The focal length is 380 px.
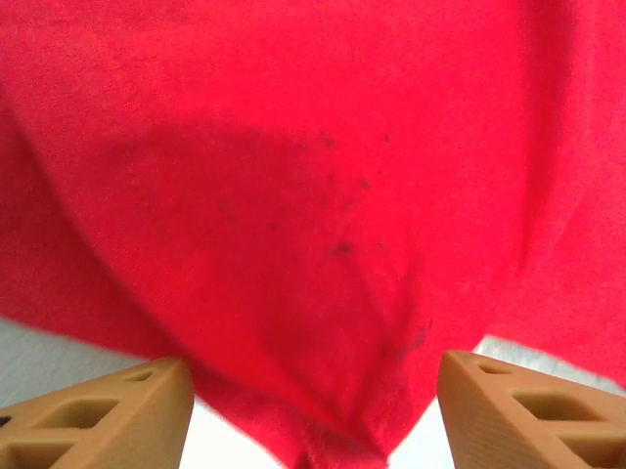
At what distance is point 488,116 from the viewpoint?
0.481 feet

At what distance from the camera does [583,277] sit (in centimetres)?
16.3

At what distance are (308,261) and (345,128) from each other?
0.147ft

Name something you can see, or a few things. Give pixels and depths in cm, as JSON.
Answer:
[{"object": "shirt", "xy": [313, 194], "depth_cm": 12.0}]

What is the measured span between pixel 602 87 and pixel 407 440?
0.17 m

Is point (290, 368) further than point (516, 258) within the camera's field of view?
No

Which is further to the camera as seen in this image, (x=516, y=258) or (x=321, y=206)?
(x=516, y=258)

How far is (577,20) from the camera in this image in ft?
0.49

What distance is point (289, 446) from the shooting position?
4.77 inches

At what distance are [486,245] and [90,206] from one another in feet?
0.43

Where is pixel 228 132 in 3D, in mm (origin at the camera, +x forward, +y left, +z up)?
(111, 23, 29)

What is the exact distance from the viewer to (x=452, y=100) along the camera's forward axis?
0.14m

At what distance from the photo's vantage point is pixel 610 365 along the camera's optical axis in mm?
165

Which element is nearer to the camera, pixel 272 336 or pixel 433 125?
pixel 272 336

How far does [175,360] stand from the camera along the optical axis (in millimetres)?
88

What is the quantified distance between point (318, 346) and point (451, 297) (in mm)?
51

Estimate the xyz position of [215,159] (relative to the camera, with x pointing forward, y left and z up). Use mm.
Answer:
(110, 27, 21)

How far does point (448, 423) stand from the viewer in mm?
90
